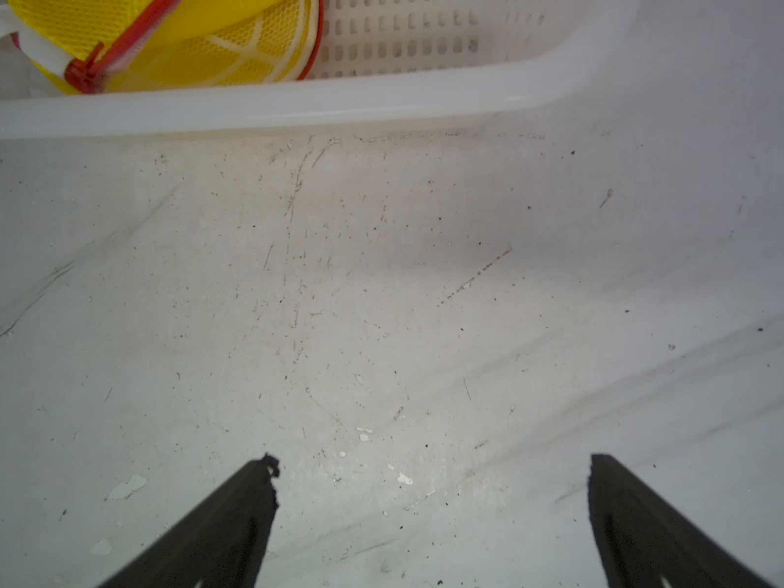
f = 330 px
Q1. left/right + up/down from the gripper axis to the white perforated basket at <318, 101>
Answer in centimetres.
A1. 3.8 cm to the left, 9.0 cm up

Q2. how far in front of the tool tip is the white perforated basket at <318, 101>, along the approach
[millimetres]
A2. 64 mm

